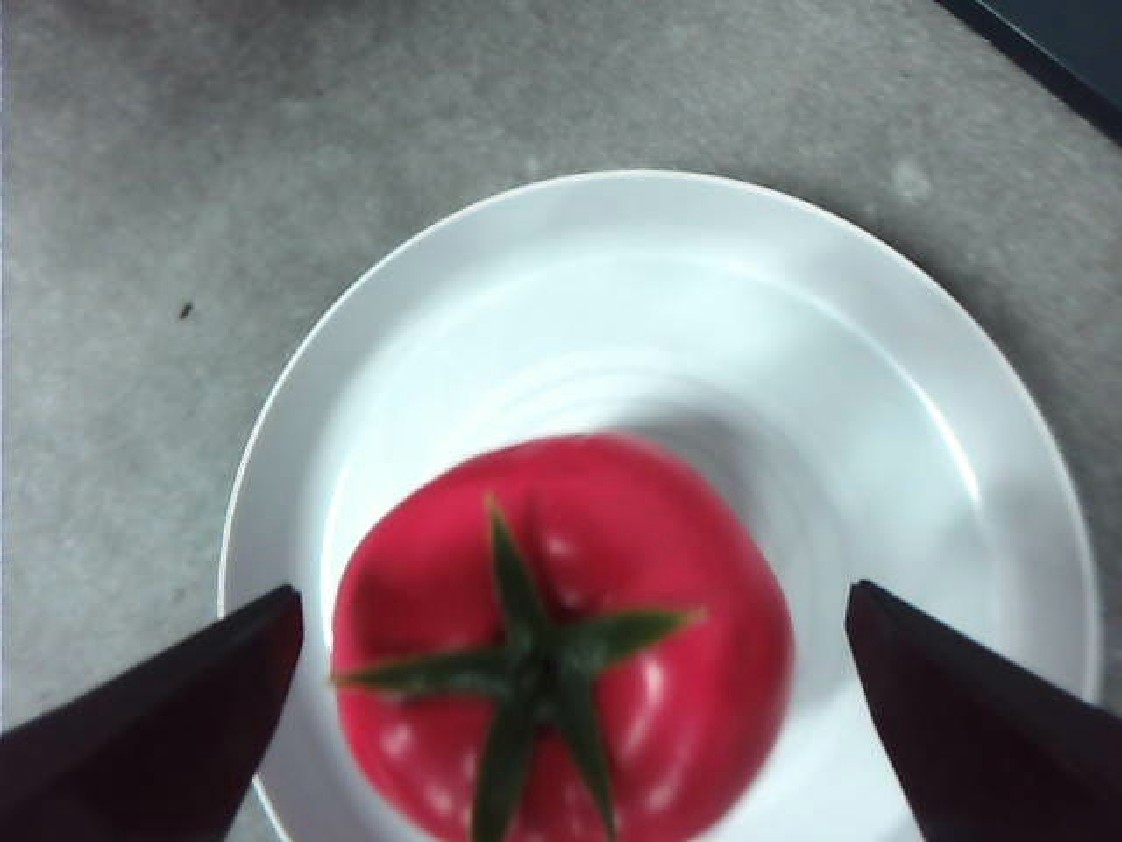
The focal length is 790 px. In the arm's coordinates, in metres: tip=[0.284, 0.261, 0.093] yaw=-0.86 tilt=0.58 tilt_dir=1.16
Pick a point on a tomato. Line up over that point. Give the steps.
Tomato: pixel (561, 637)
Spot straight below the gripper: (588, 606)
Error right in the picture ≈ -0.005 m
Error up in the picture ≈ -0.005 m
Picture right, in the arm's axes = (cos(yaw), sin(yaw)) = (cos(-0.86), sin(-0.86)) = (0.652, -0.758)
Picture up, in the arm's axes = (-sin(yaw), cos(yaw)) = (0.758, 0.652)
Move = error right × picture right + error up × picture up = -0.005 × (0.652, -0.758) + (-0.005) × (0.758, 0.652) = (-0.007, 0.001) m
New position = tip + move = (0.284, 0.261) + (-0.007, 0.001) = (0.277, 0.262) m
Distance to move = √((-0.007)² + 0.001²) = 0.007 m
Lined up before moving (within 0.02 m)? 0.007 < 0.02, so yes
